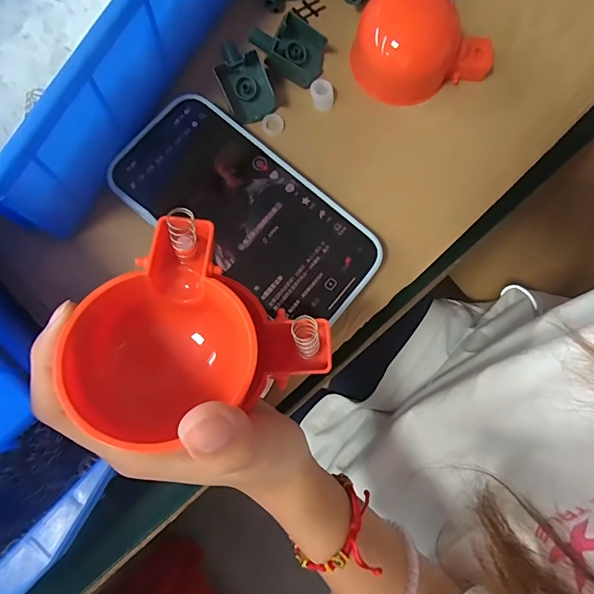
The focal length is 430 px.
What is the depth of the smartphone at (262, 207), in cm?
23.6
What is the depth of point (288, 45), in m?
0.240
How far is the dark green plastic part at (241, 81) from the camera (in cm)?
25.3
